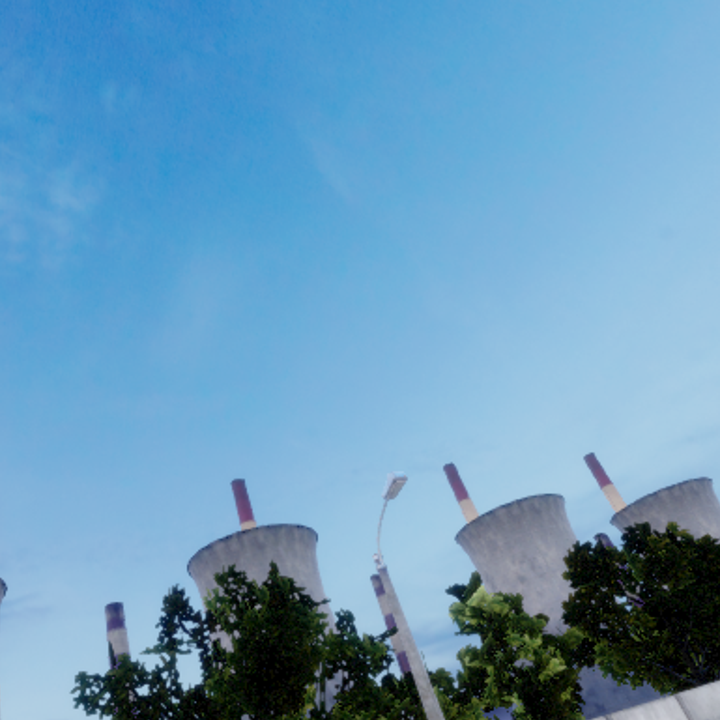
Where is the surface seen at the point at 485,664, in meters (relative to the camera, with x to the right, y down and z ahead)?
(3.98, 10.25, 19.39)

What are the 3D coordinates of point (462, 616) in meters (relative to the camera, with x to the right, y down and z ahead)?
(3.43, 9.18, 20.64)

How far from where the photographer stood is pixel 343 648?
57.4ft

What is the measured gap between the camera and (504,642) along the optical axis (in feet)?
64.9

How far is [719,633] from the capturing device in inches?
958

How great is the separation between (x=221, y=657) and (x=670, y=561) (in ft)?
58.0

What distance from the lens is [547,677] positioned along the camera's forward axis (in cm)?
1837

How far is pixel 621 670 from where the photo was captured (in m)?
24.3

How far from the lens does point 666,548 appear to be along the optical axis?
2527cm

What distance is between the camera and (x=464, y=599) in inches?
816

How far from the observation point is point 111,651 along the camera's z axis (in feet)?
56.9

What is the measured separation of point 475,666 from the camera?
64.2 feet

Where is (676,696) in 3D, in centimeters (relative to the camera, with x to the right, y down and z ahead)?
(948, 1056, 1881)

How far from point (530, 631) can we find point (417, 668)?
705cm

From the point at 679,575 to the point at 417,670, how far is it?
49.6 ft

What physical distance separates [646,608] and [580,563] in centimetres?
582

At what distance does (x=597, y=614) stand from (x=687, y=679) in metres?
4.94
